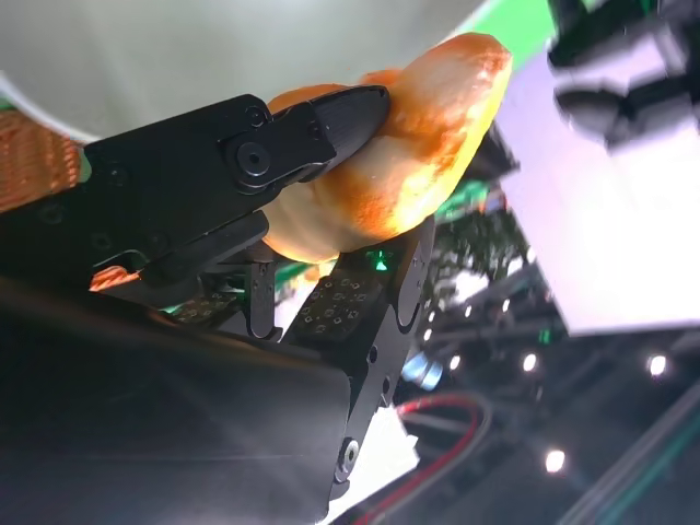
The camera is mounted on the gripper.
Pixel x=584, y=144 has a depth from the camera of 2.06 m.
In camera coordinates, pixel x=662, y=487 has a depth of 2.61 m.
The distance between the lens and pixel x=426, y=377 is 1.24 m.
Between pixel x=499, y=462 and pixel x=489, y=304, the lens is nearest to pixel x=499, y=462.
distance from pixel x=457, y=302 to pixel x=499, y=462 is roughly 1.76 m
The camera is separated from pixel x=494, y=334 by 4.96 m.
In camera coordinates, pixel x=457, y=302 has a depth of 4.88 m.
